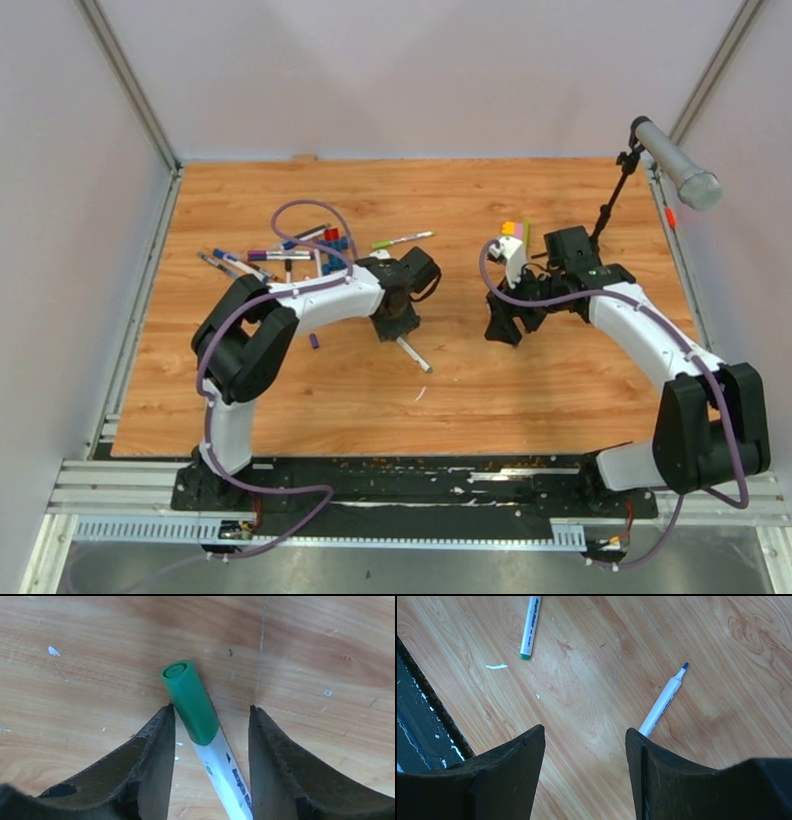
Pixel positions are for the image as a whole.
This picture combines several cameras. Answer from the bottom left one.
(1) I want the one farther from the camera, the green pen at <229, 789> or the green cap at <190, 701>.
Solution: green pen
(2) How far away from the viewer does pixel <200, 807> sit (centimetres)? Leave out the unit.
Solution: 18.5
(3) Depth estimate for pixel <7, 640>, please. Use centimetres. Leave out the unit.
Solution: 13.1
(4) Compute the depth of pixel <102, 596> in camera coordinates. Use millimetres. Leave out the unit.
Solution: 125
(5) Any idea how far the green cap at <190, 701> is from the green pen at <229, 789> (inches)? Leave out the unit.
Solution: 1.8
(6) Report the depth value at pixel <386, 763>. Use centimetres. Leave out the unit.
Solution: 17.9
